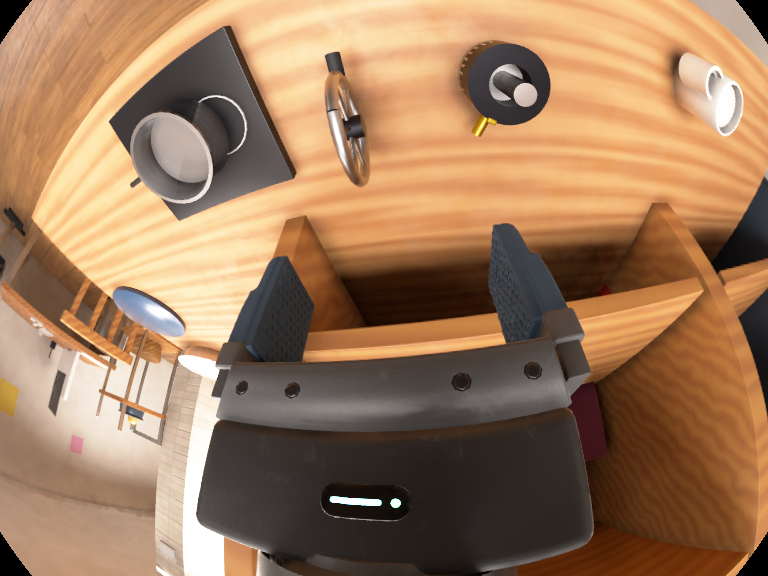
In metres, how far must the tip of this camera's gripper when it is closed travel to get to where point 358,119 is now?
0.19

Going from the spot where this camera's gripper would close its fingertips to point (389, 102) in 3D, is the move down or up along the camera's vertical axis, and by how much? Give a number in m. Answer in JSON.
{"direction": "up", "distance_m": 0.219}

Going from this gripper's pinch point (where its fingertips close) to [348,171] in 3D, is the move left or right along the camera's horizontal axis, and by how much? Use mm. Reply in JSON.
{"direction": "left", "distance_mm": 36}

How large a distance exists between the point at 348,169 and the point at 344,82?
0.11 meters

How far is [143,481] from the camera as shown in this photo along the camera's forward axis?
94.99 inches

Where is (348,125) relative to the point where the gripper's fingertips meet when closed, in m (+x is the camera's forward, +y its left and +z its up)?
(0.108, 0.039, 0.153)

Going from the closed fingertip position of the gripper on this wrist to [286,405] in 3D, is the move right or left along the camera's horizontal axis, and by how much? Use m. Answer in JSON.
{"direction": "left", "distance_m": 0.029}

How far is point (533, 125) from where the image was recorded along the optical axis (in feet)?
0.95

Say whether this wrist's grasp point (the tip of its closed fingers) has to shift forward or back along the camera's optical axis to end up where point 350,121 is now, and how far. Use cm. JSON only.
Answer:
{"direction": "forward", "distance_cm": 10.6}

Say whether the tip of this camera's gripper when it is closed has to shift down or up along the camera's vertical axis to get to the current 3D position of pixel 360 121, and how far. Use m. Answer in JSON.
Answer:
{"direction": "up", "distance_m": 0.155}

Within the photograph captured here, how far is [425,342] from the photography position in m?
0.32

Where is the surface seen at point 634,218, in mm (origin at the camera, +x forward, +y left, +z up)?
(394, -529, 147)

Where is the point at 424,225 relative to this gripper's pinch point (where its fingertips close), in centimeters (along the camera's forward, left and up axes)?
(32.2, -6.5, 9.7)

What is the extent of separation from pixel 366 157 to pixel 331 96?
11.8cm

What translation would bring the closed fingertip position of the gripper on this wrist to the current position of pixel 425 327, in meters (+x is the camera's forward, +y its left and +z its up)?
(0.195, -0.046, -0.057)

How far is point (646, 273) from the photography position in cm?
41.0

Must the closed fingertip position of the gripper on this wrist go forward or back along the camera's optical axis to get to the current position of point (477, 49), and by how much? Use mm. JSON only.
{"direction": "forward", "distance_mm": 71}

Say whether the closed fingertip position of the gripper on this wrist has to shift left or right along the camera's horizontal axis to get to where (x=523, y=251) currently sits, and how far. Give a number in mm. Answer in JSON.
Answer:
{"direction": "right", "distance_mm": 49}

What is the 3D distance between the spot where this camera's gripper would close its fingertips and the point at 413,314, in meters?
0.57

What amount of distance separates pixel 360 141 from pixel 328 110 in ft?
0.39
